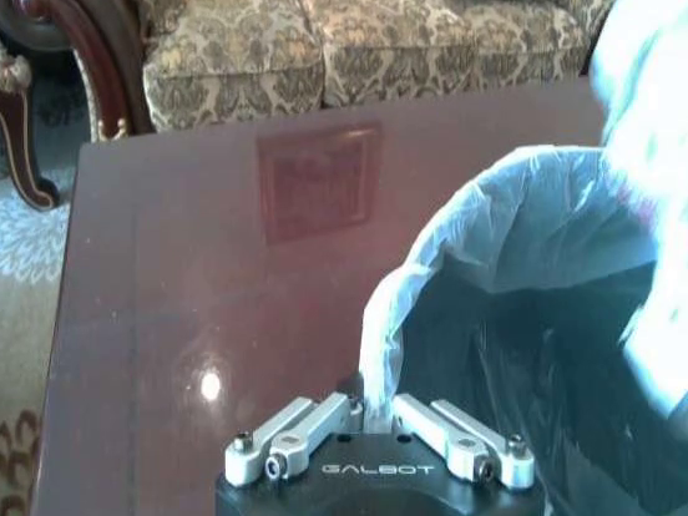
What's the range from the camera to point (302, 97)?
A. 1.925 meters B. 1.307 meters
B.
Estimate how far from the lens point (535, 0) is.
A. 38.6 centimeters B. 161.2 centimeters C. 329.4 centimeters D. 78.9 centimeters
B.
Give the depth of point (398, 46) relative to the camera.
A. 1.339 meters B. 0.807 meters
A.
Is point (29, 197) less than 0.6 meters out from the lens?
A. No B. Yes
A.
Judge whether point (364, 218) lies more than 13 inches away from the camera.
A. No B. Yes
B.
